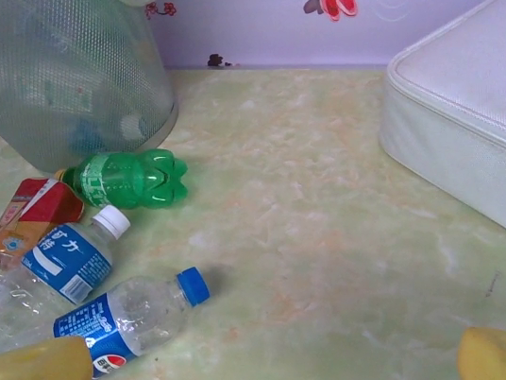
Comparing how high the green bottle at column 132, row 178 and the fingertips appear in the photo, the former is higher.
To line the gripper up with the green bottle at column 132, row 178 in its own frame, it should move 13.5 centimeters to the left and 5.5 centimeters down.
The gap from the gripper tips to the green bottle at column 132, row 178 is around 31.1 centimeters.
